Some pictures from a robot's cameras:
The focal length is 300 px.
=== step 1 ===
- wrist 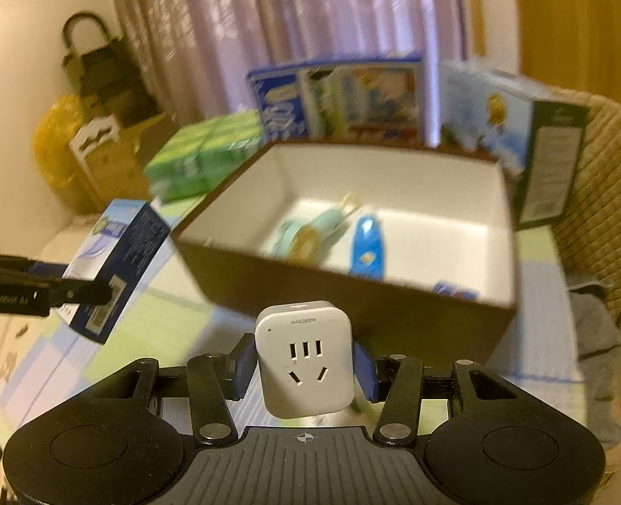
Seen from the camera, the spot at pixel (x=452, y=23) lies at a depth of 762 millimetres.
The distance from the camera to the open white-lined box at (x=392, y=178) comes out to 418 millimetres.
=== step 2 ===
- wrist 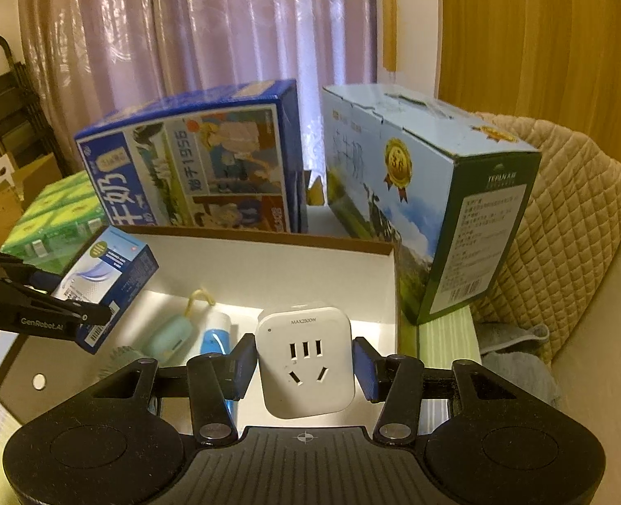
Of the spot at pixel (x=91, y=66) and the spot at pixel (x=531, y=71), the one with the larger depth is the spot at pixel (x=91, y=66).
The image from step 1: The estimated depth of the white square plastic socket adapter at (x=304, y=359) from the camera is 118 millimetres.
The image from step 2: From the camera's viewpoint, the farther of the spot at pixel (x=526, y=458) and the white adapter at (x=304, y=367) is the white adapter at (x=304, y=367).
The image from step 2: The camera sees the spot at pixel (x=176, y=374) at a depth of 81 millimetres.
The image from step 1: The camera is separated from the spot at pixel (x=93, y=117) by 1243 millimetres.
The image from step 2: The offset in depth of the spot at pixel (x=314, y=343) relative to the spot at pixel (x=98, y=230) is -179 millimetres.
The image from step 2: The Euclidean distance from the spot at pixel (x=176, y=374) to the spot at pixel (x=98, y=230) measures 308 millimetres.
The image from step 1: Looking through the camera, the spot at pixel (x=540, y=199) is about 344 millimetres away.
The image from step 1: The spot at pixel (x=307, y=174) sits 473 millimetres from the camera.
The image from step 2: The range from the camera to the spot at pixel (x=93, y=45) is 895 millimetres.
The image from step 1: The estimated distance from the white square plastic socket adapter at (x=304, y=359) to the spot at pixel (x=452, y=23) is 1170 millimetres.
